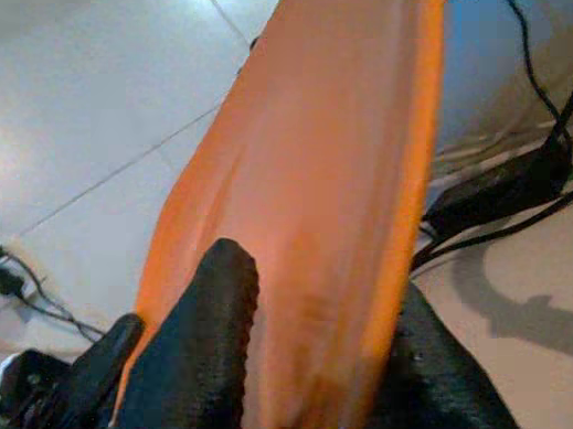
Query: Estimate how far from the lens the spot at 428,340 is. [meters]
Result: 0.067 meters
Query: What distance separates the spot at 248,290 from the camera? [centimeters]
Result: 8.0 centimeters
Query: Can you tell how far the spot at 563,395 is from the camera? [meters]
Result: 0.210 meters
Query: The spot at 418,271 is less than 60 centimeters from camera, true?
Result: yes
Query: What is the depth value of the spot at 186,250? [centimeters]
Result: 24.0 centimeters
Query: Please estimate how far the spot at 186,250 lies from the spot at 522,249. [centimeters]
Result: 26.7 centimeters
